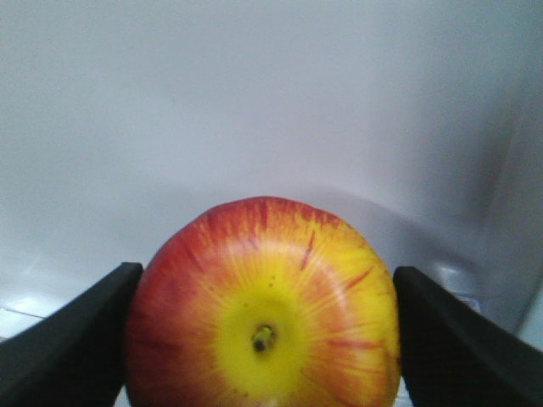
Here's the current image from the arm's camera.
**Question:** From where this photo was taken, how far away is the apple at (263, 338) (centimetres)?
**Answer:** 9.4

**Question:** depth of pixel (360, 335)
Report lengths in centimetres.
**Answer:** 9.5

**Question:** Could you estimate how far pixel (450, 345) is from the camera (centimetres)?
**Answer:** 8.6

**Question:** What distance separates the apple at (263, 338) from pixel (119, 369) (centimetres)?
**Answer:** 3.6

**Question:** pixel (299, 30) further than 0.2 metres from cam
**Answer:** No

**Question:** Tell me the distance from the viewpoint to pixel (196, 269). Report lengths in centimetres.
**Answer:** 9.8

